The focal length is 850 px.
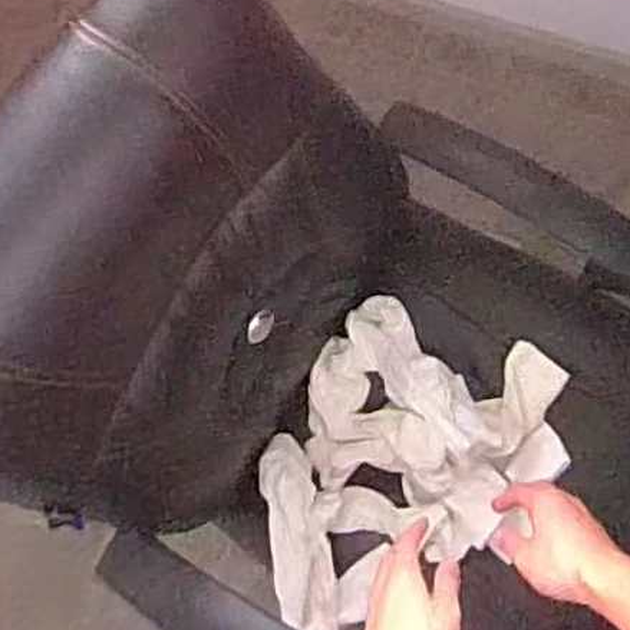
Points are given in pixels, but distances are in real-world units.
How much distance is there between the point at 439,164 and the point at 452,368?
0.867 feet

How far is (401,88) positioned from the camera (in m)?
1.80

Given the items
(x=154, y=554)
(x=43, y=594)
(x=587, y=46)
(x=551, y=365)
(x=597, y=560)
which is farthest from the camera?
(x=43, y=594)

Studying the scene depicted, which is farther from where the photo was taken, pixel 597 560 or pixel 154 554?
pixel 154 554

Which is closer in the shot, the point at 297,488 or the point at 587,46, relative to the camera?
the point at 297,488

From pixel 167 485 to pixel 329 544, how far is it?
0.23m

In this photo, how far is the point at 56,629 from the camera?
179.8 centimetres

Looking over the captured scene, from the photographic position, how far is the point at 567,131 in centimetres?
162.9

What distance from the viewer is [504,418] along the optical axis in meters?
1.06

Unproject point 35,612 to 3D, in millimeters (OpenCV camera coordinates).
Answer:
(-499, 530, 1807)

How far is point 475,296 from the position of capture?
1.10 m

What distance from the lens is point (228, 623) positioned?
890 mm

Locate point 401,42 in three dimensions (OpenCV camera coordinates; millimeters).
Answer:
(185, -589, 1759)

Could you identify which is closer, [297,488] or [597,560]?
[597,560]

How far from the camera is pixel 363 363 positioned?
1111 millimetres

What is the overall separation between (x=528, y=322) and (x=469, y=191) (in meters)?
0.19

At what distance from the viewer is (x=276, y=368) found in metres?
1.04

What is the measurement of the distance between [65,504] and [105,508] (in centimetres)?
5.2

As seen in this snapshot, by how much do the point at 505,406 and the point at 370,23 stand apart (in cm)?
102.1

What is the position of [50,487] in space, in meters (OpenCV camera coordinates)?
(-0.230, 0.147, 0.856)

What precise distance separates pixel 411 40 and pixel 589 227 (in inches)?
34.00

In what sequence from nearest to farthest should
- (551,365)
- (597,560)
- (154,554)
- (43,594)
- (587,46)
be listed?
1. (597,560)
2. (154,554)
3. (551,365)
4. (587,46)
5. (43,594)

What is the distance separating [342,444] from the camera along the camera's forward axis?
109.0 centimetres
